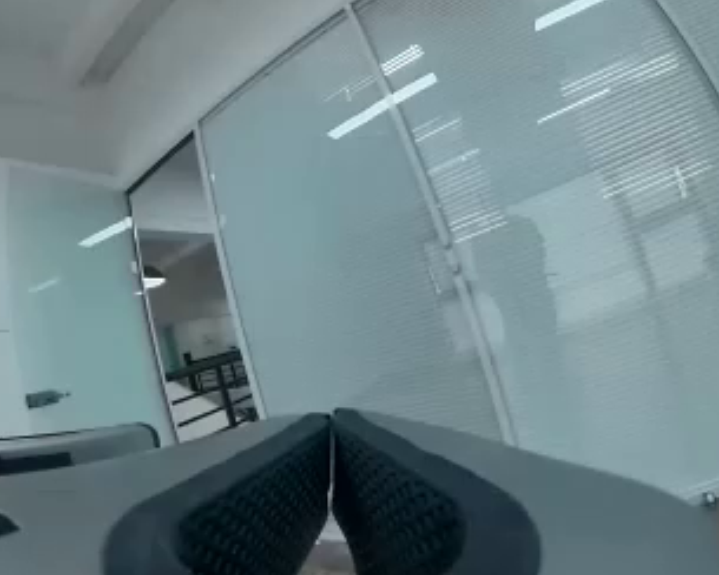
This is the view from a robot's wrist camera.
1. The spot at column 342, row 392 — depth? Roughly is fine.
~60 inches
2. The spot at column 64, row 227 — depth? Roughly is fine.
~74 inches
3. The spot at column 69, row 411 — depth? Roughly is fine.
~66 inches
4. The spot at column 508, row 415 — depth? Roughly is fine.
~49 inches
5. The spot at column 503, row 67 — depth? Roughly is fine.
~44 inches
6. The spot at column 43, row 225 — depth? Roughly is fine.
~69 inches
